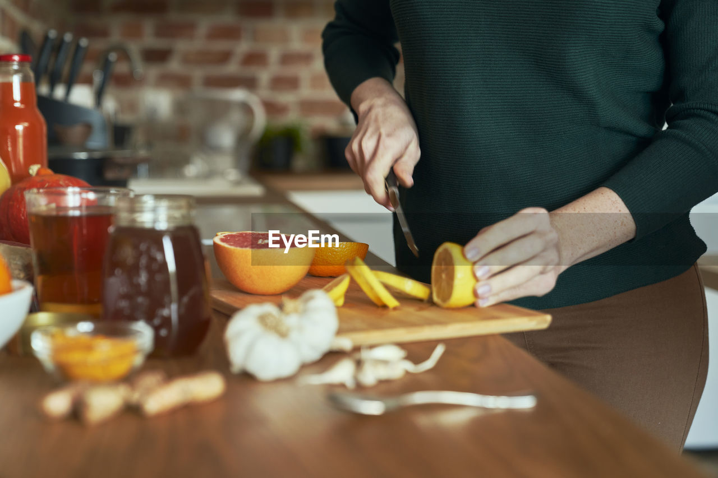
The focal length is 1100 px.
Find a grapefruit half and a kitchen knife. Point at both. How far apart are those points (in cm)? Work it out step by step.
Grapefruit half: at (260, 262), depth ≈ 109.1 cm
Kitchen knife: at (399, 211), depth ≈ 125.1 cm
Offset across the image ≈ 15.5 cm
Depth offset = 125.1 − 109.1 = 16.0 cm
Total distance = √(offset across the image² + depth offset²) = √(15.5² + 16.0²) = 22.3 cm
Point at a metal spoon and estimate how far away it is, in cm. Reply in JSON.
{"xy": [424, 399], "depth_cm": 82.8}
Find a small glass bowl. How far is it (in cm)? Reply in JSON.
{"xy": [93, 349], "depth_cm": 83.0}
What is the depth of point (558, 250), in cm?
109.9
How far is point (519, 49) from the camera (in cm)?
128.8
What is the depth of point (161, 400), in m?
0.803
